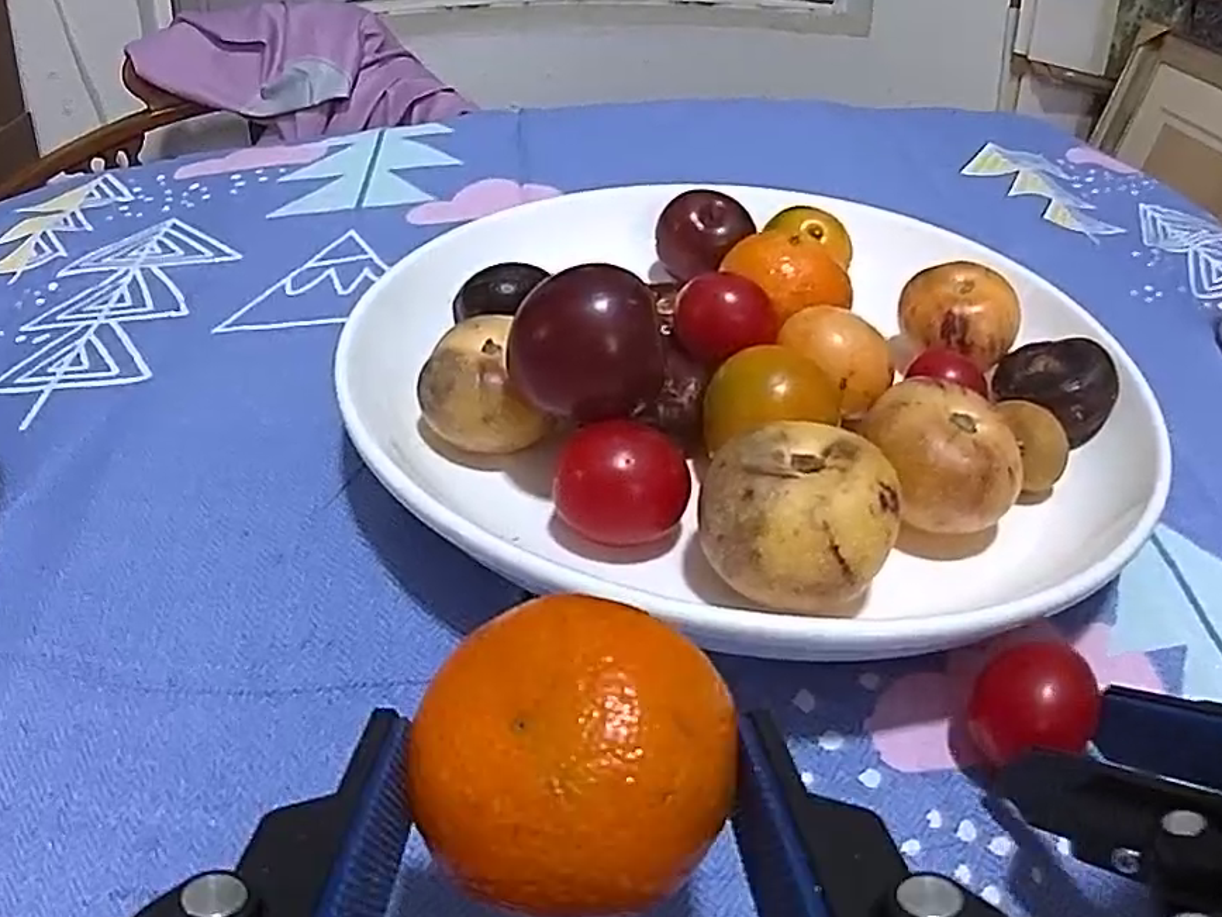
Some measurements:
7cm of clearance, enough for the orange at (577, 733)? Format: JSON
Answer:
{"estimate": true}
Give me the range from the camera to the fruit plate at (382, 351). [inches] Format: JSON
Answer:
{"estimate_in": 10.2}
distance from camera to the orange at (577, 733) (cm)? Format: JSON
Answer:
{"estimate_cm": 10.2}
